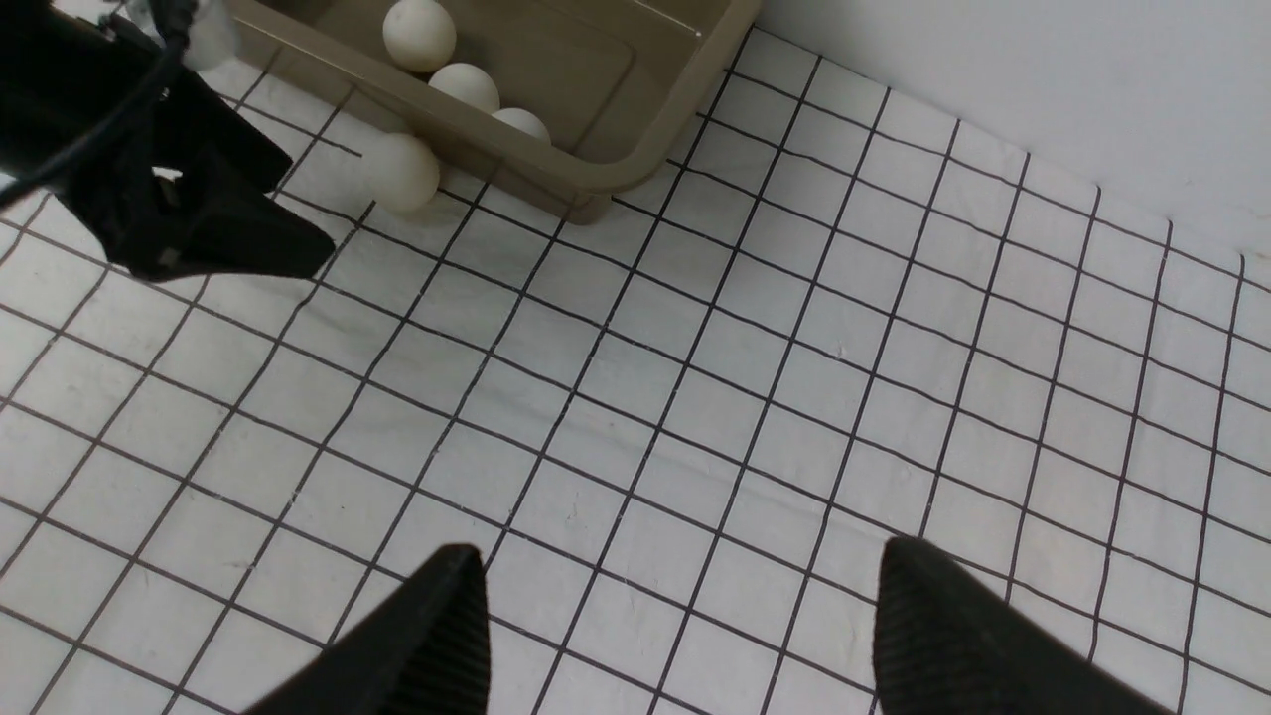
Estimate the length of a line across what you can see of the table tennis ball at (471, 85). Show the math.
Physical size ≈ 3.5 cm
Endpoints: (438, 70), (499, 98)
Apparent size = √((499 − 438)² + (98 − 70)²) = 67 px
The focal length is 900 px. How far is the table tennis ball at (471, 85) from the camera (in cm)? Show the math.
Depth = focal length × physical size / apparent size = 900 × 3.5 / 67 = 47.0 cm
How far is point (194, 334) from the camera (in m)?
0.443
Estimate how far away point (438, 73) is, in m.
0.492
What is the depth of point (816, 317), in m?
0.495
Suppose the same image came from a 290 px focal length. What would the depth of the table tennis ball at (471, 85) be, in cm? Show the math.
Depth = focal length × physical size / apparent size = 290 × 3.5 / 67 = 15.1 cm
